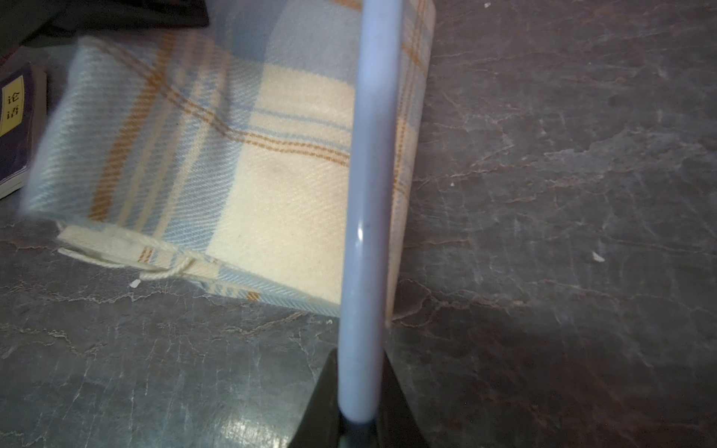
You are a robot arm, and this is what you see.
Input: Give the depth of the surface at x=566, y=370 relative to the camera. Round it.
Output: 14 centimeters.
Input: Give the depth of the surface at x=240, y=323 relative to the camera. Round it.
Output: 17 centimeters.
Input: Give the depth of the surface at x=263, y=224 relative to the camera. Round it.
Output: 12 centimeters.
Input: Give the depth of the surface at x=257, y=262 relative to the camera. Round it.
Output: 12 centimeters.
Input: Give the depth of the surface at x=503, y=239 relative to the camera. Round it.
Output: 17 centimeters.
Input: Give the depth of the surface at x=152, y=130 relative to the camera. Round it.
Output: 12 centimeters.
